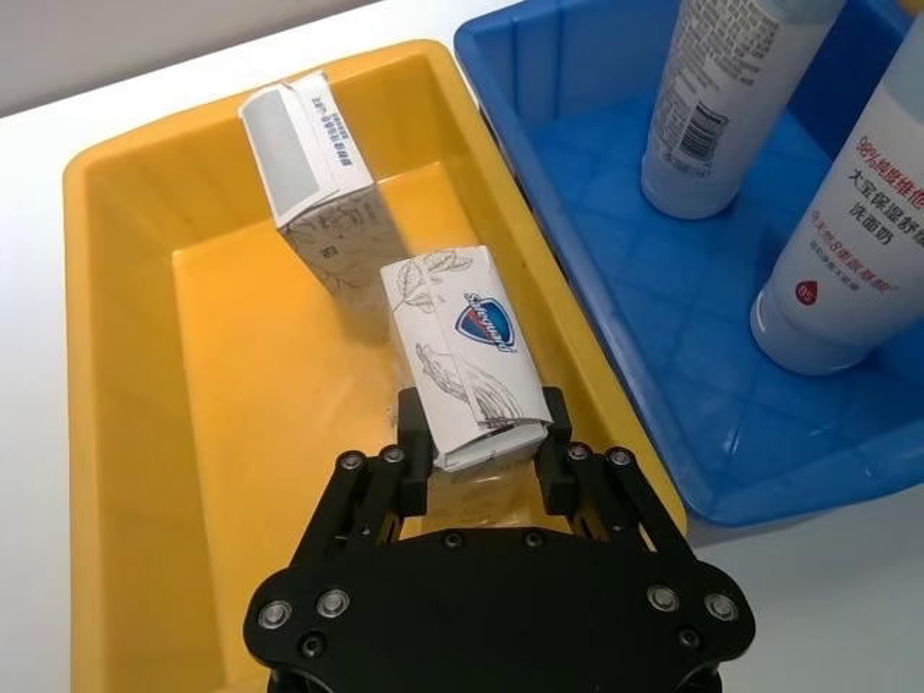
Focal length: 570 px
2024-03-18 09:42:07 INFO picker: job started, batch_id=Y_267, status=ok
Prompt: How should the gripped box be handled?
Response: Grip gently to avoid crushing it

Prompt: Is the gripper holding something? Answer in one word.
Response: Yes

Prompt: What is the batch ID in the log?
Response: Y_267

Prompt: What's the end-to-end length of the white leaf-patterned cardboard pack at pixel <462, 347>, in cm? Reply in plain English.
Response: It comes to about 6.1 centimetres.

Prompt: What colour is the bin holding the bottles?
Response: Blue

